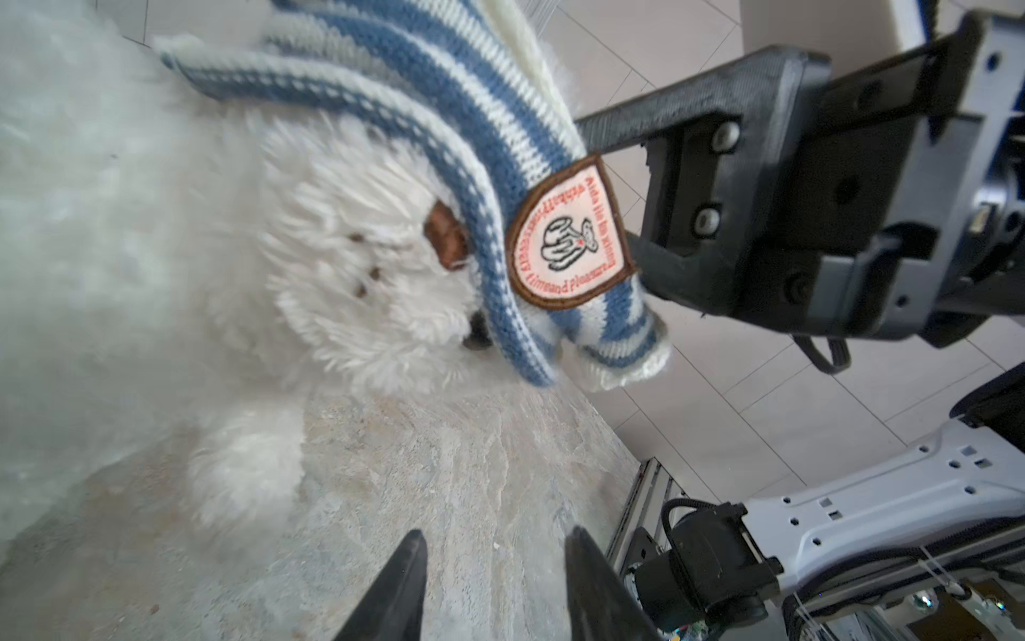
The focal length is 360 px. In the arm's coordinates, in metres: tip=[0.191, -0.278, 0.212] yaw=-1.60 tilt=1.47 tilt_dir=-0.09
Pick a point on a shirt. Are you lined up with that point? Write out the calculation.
Shirt: at (434, 100)
Where the gripper would land if lowered straight down: below the image
Offset right in the image ≈ -0.062 m
Offset up in the image ≈ 0.037 m
Image right, in the arm's axes = (cos(yaw), sin(yaw)) = (cos(-1.60), sin(-1.60)) = (-0.029, -1.000)
Image up, in the arm's axes = (-sin(yaw), cos(yaw)) = (1.000, -0.029)
Move = offset right × image right + offset up × image up = -0.062 × (-0.029, -1.000) + 0.037 × (1.000, -0.029) = (0.039, 0.061) m
Target = tip + move = (0.191, -0.278) + (0.039, 0.061) = (0.230, -0.217) m
Length of the move = √(0.039² + 0.061²) = 0.072 m
Lined up (within 0.02 m)? 0.072 ≥ 0.02, so no
